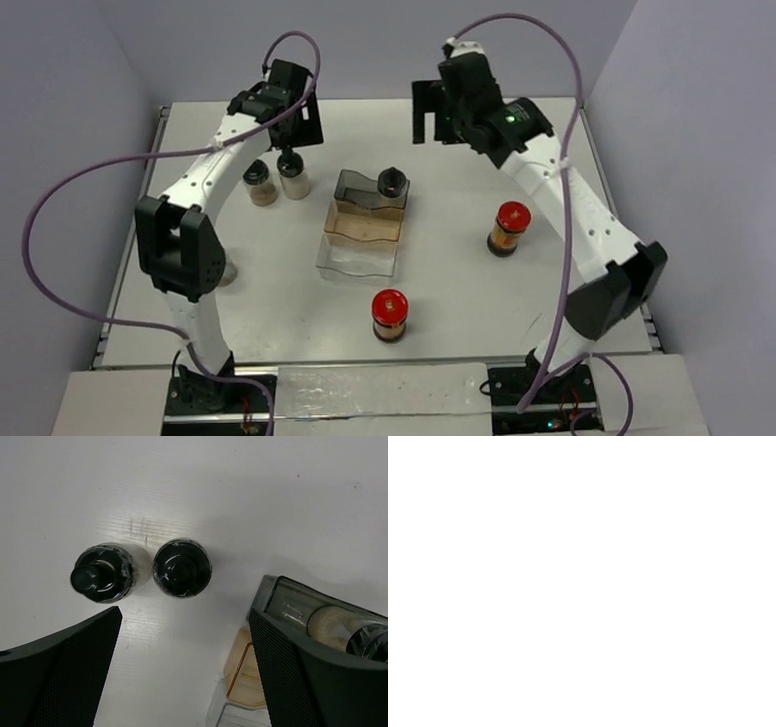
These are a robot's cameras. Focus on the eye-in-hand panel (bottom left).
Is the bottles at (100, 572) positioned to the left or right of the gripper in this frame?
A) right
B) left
B
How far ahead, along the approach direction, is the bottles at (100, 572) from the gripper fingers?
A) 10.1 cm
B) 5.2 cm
B
